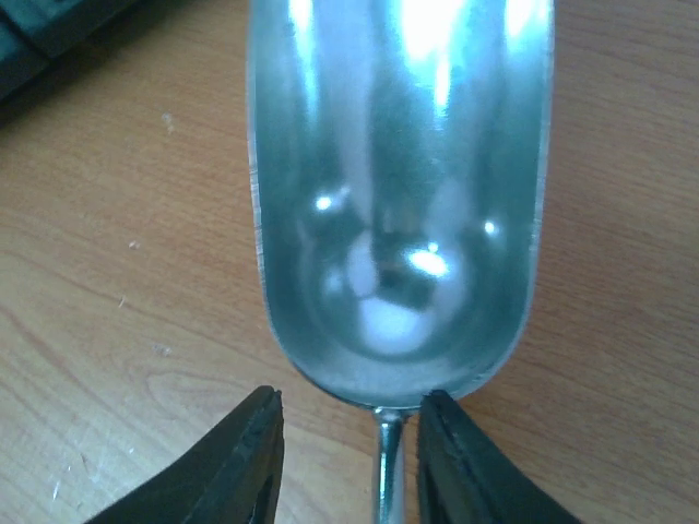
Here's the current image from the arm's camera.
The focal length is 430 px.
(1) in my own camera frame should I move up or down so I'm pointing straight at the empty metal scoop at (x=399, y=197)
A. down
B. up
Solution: B. up
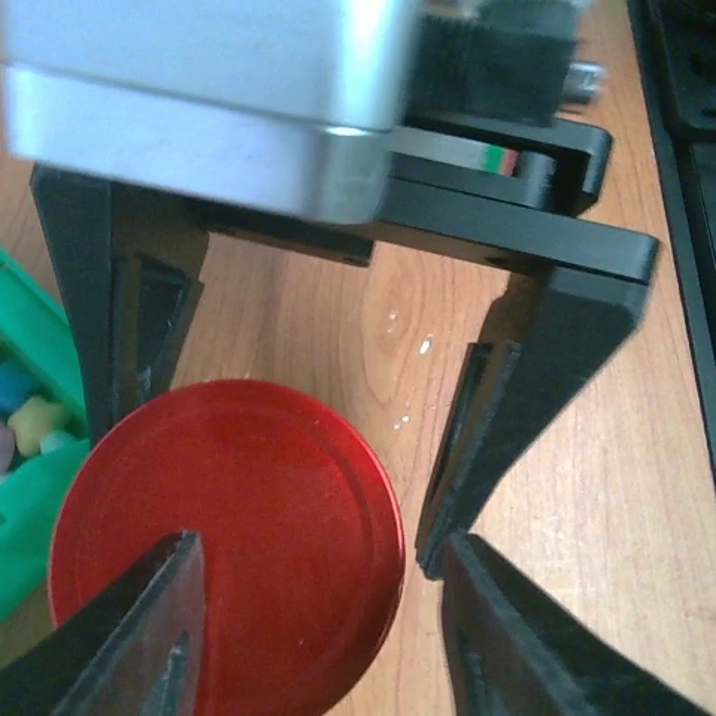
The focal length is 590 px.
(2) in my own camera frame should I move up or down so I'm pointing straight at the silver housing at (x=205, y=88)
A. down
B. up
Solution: B. up
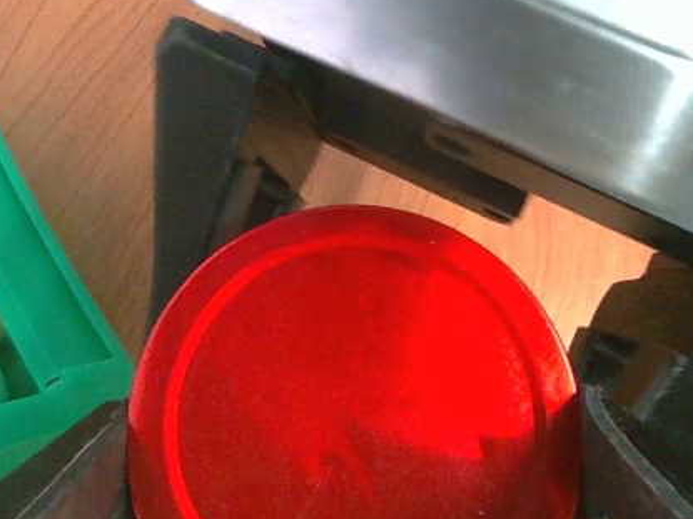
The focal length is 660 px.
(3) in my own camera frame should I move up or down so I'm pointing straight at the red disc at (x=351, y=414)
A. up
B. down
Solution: A. up
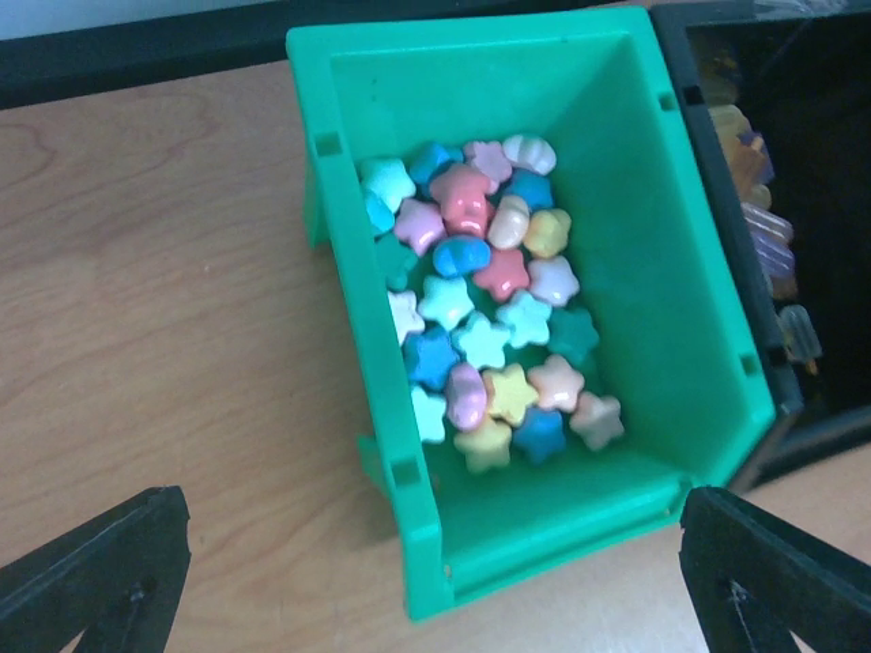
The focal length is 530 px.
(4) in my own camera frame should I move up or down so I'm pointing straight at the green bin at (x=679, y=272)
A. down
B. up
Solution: B. up
